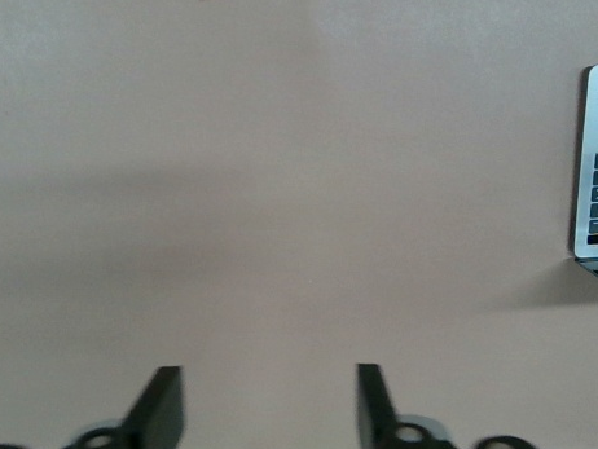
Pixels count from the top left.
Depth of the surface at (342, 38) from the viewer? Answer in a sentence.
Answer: The camera is separated from the surface at (342, 38) by 49.9 cm.
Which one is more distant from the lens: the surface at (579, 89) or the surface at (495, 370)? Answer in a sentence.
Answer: Comparing the surface at (495, 370) and the surface at (579, 89), the more distant object is the surface at (495, 370).
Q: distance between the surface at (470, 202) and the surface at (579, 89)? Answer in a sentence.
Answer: Measured point to point, the surface at (470, 202) and the surface at (579, 89) are 16.0 cm apart.
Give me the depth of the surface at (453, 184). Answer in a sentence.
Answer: Measured from the camera, the surface at (453, 184) is 54.4 cm away.
